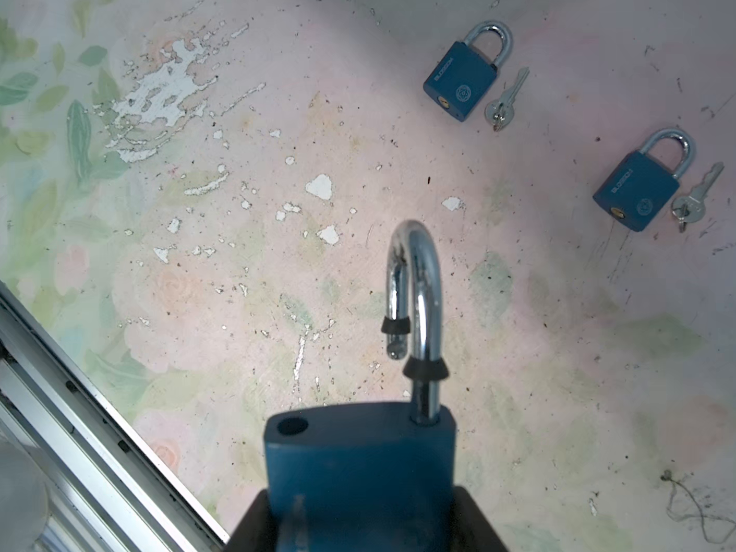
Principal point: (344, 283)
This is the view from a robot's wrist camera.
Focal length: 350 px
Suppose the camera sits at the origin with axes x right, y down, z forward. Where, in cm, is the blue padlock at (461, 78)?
(7.3, -14.8, 24.6)
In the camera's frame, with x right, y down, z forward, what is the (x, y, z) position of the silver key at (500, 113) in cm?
(10.3, -12.9, 25.4)
